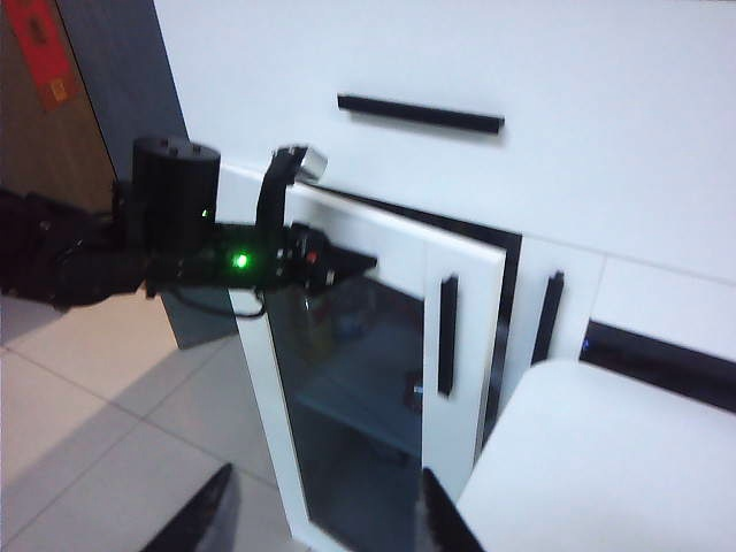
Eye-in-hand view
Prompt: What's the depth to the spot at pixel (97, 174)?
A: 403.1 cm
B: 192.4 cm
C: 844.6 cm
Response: B

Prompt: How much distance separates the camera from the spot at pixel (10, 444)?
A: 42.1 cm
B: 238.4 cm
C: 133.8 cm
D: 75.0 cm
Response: C

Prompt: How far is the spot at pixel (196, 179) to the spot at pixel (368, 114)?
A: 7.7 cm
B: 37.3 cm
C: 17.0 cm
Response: C

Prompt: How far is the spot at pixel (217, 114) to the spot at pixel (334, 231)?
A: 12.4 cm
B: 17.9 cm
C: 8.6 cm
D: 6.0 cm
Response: B

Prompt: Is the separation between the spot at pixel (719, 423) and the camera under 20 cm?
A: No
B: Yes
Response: A

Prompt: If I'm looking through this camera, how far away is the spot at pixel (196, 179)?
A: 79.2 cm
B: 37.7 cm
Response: B

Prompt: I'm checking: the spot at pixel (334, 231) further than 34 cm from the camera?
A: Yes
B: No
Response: A

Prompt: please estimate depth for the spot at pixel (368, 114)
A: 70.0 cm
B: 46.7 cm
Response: B

